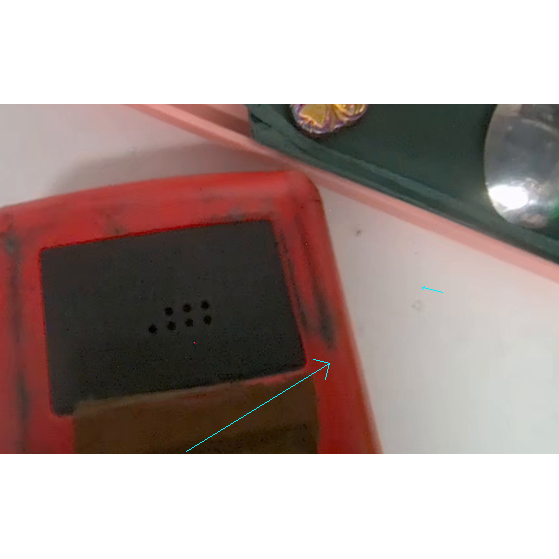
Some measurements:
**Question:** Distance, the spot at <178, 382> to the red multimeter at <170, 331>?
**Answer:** 0.4 in.

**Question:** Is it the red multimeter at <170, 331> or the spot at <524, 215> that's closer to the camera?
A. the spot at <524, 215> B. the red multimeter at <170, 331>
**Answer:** B

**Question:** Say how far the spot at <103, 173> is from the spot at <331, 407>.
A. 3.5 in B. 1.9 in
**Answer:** A

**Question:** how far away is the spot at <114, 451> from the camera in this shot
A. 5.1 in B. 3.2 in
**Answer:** B

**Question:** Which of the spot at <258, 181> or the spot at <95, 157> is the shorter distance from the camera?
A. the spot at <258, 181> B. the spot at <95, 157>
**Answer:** A

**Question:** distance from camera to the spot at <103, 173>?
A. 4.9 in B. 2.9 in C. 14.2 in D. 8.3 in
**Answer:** A

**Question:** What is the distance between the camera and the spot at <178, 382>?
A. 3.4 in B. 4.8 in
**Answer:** A

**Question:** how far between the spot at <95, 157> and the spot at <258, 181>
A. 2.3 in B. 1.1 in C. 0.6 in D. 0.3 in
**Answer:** A

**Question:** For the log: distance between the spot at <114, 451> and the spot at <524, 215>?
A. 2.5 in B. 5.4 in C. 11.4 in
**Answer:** B

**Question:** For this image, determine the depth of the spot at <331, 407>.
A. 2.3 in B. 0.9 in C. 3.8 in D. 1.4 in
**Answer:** C

